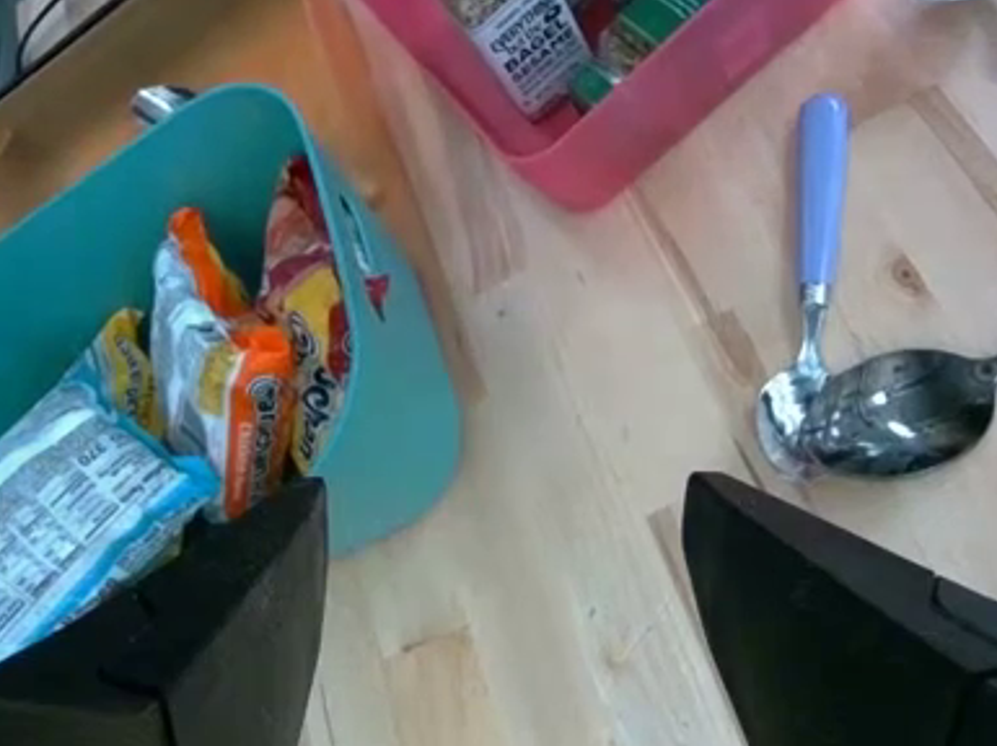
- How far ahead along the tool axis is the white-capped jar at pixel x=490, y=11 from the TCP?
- about 28.3 centimetres
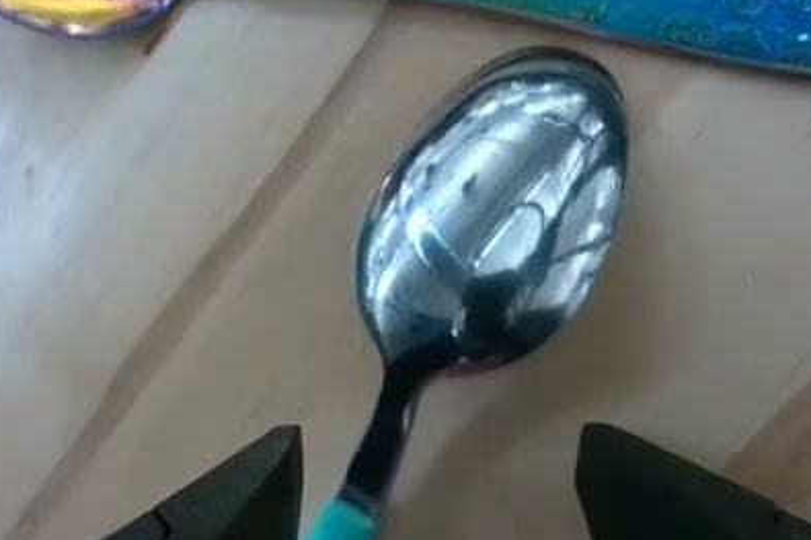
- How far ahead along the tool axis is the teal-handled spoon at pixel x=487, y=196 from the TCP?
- about 0.9 centimetres
